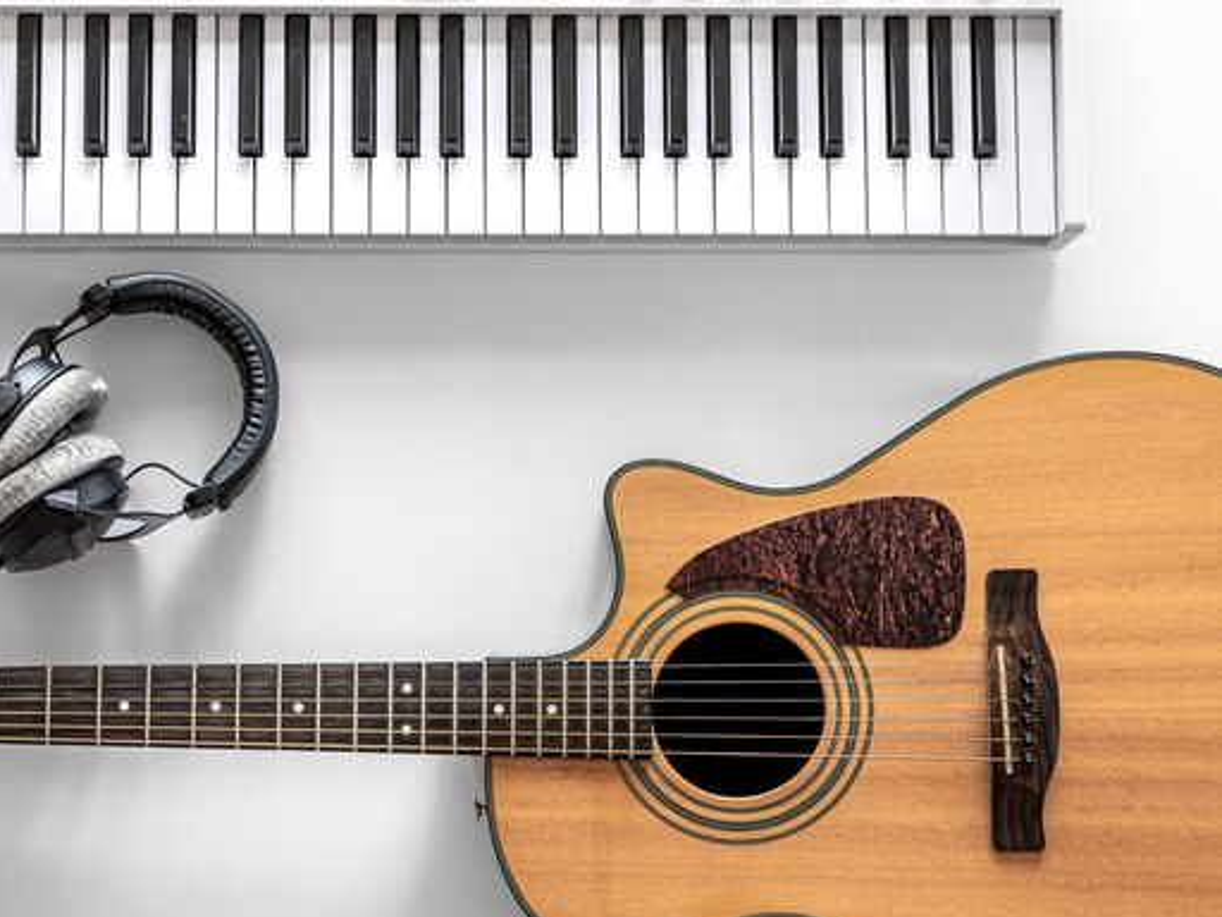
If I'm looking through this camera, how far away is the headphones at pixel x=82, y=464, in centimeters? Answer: About 118 cm.
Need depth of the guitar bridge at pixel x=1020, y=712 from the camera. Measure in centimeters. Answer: About 118 cm.
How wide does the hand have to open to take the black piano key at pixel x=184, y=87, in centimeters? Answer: About 1 cm.
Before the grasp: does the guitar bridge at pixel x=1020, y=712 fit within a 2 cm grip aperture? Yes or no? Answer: No.
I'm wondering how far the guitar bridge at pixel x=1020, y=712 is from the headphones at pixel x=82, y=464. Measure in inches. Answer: About 22 in.
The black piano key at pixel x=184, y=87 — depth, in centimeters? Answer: About 123 cm.
